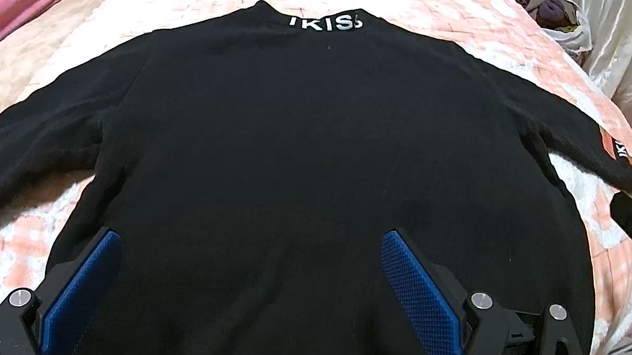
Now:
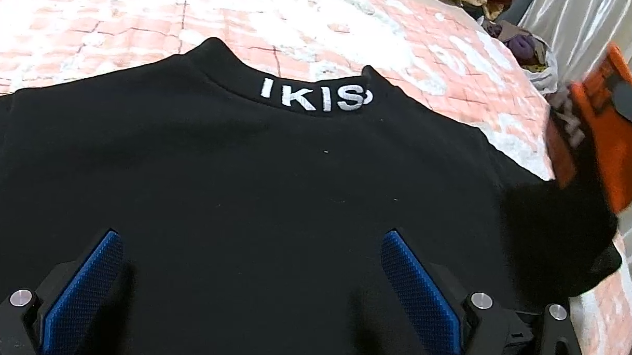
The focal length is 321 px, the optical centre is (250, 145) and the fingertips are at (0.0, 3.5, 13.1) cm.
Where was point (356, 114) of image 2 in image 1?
[350, 31]
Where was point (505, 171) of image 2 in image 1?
[481, 69]
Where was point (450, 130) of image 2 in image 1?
[427, 43]
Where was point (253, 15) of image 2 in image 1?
out of view
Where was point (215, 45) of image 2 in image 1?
[262, 4]
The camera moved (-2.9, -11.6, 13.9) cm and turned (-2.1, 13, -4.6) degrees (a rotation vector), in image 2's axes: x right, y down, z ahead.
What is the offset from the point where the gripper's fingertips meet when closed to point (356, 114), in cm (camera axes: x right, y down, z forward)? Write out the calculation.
Match in image 1: (350, 31)
Lens distortion: too large to triangulate
Depth by eye ≈ 21.7 cm
Right of the camera ≈ 7.5 cm
Down from the camera ≈ -2.2 cm
From the fingertips = (right, down, depth) − fingertips = (7.5, -2.2, 21.7) − (0.0, 3.5, 13.1) = (7.5, -5.7, 8.6) cm
Between the fingers? no
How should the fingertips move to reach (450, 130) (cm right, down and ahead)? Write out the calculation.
Match in image 1: (427, 43)
Lens distortion: large, but it mostly cancels out here
With the camera's turn undone = (427, 43) rotated by (2.1, -13, 4.6) degrees = (350, 51)
Shift in x = 350 − 450 = -100 px
Pixels from centre = 350 − 250 = 100 px
Depth = (focal length × move right − pixels from centre × move ahead) / shift = (321 × (-2.9) − 100 × 13.9) / (-100) = (-930.9 − 1390) / (-100) = -2320.9 / (-100) = 23.2 cm
Right of the camera ≈ 16.9 cm
Down from the camera ≈ -1.2 cm
From the fingertips = (right, down, depth) − fingertips = (16.9, -1.2, 23.2) − (0.0, 3.5, 13.1) = (16.9, -4.7, 10.1) cm
Between the fingers? no
